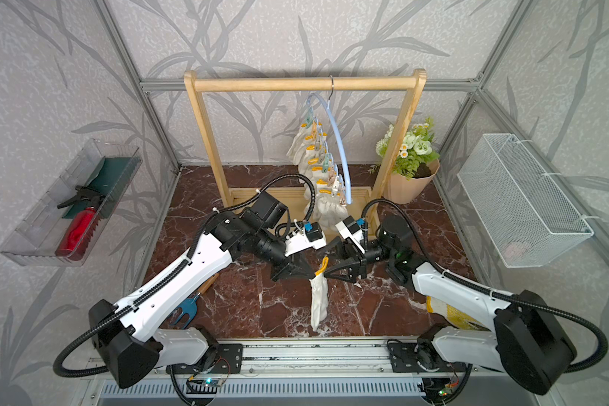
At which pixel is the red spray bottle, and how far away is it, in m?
(80, 227), 0.605 m
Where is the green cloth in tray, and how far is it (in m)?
(109, 176), 0.767 m
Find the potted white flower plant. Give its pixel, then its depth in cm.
(417, 162), 85.8 cm
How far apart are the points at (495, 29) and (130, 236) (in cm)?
136.1
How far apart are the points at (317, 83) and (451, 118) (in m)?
0.758
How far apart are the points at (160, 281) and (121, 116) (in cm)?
70.8
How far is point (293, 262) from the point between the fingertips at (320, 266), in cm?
12.6
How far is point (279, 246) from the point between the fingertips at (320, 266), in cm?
14.0
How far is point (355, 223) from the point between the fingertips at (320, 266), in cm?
14.2
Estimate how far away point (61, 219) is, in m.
0.655
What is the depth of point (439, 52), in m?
0.895
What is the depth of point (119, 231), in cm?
88.9
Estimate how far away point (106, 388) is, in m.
0.711
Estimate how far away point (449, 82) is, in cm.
95.6
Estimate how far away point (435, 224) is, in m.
1.038
